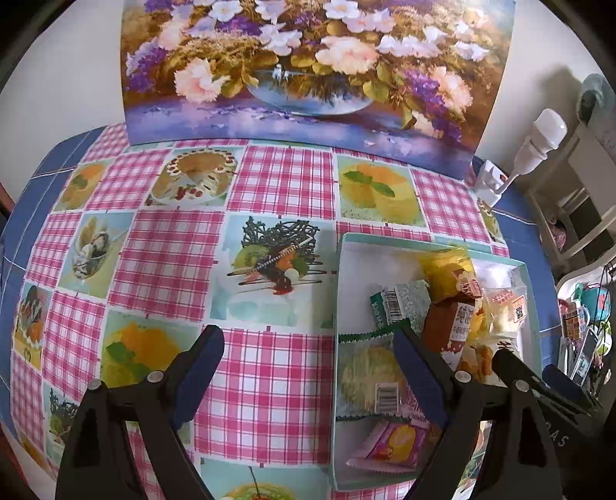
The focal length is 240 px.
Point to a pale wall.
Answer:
[69,88]

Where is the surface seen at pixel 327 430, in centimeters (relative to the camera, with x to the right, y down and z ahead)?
(1.7, 14.4, 16.8)

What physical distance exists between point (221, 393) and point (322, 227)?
0.194m

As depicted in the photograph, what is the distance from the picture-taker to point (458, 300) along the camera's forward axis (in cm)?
15.9

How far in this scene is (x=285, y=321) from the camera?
207 millimetres

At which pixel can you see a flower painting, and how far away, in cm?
[308, 73], 23.4 cm

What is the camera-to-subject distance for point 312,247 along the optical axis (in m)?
0.243

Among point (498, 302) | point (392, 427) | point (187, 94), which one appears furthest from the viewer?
point (187, 94)

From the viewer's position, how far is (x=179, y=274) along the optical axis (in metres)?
0.214

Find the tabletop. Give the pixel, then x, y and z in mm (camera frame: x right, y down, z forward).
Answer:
(269, 369), at (-32, 90, 186)

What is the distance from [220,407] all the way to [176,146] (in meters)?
0.358

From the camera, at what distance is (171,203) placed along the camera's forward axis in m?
0.247

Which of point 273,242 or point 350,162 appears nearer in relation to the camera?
point 273,242

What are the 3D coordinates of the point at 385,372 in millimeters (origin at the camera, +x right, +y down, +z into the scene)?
(59, 81, 157)

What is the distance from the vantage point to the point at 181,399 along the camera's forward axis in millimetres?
64

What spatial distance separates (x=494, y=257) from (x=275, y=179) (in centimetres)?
30.2

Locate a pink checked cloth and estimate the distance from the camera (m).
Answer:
(277, 180), 0.276 m

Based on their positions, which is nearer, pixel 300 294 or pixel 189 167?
pixel 300 294

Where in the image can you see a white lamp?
[539, 142]

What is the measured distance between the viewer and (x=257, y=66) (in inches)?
8.85

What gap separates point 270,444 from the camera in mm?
157

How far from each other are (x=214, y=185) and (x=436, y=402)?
0.296 meters
